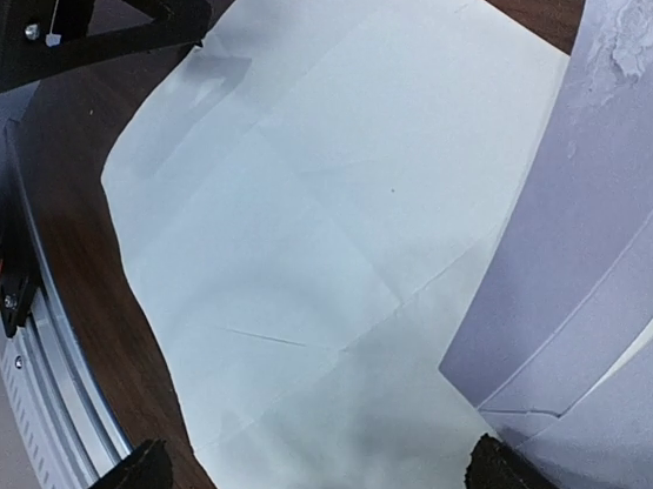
Which one is farther, camera-wise: the spot at column 245, row 348 or the spot at column 117, row 443?

the spot at column 117, row 443

Give me the depth of the spot at column 631, row 127. Give it in centimeters.

approx. 8.8 cm

Which is more close to camera, the spot at column 304, row 182 or the spot at column 607, row 383?

the spot at column 607, row 383

camera to the spot at column 51, row 342 longer than camera to the spot at column 120, row 41? Write 1 for yes and 0 for no.

1

